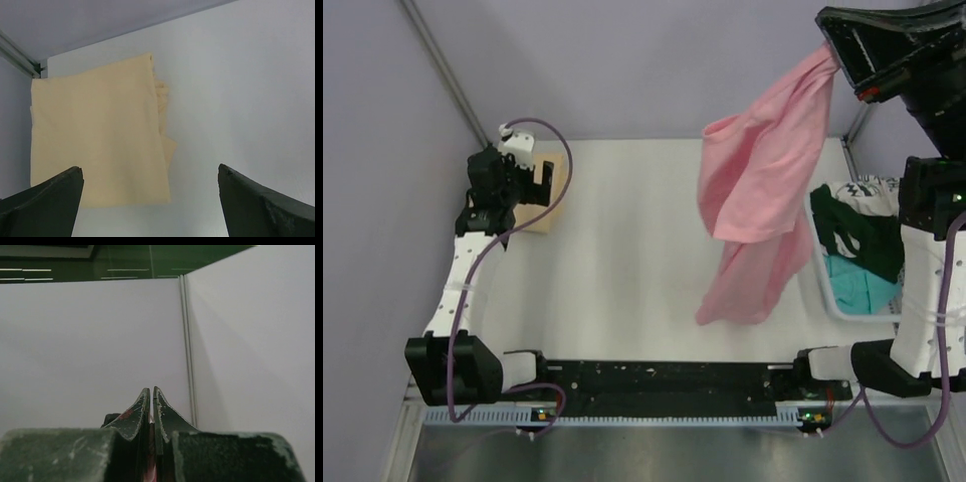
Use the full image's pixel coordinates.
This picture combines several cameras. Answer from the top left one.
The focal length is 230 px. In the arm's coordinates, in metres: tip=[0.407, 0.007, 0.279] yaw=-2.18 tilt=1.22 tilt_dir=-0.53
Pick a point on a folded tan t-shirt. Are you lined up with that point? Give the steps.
Folded tan t-shirt: at (97, 141)
Where the gripper would land if lowered straight down: (183, 203)
Gap right in the picture ≈ -0.136 m
Gap up in the picture ≈ 0.101 m
Picture right, in the arm's axes = (cos(yaw), sin(yaw)) = (cos(-2.18), sin(-2.18)) = (-0.572, -0.820)
Picture up, in the arm's axes = (-sin(yaw), cos(yaw)) = (0.820, -0.572)
Move = gap right * picture right + gap up * picture up = -0.136 * (-0.572, -0.820) + 0.101 * (0.820, -0.572) = (0.161, 0.054) m
Target = tip + move = (0.407, 0.007) + (0.161, 0.054) = (0.568, 0.061) m
Distance to move = sqrt(0.161^2 + 0.054^2) = 0.170 m
Lined up (within 0.02 m)? 0.170 >= 0.02, so no
